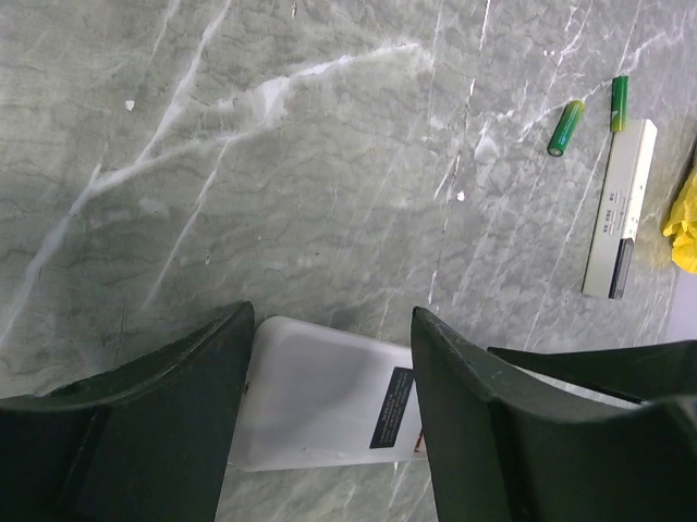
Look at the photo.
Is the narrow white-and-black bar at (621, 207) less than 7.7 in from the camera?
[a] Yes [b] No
[b]
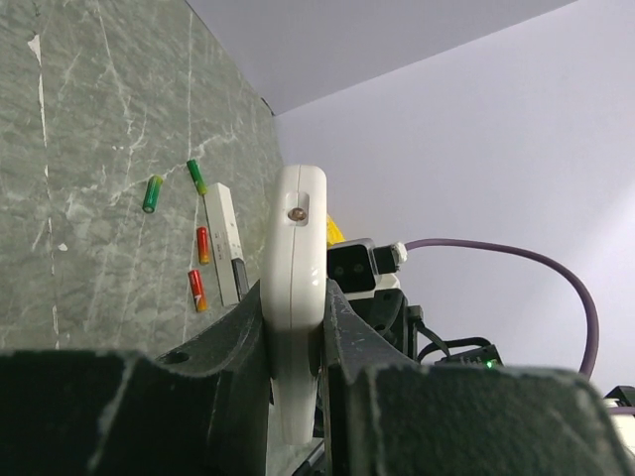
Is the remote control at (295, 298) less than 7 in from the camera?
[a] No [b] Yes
[b]
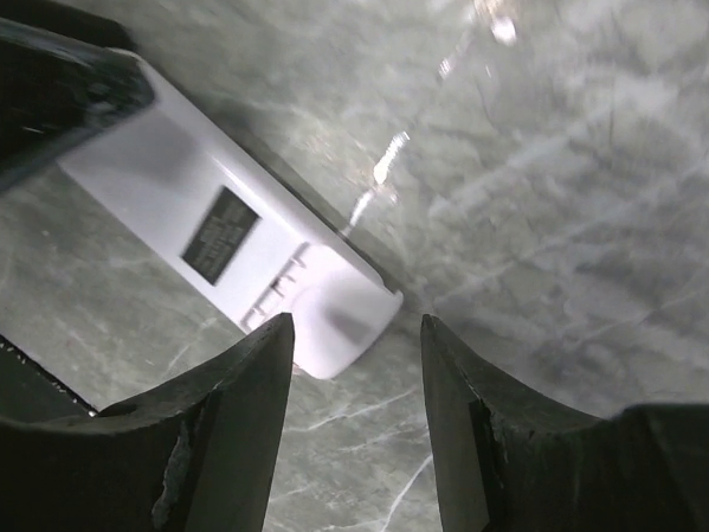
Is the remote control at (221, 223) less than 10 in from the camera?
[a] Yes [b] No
[a]
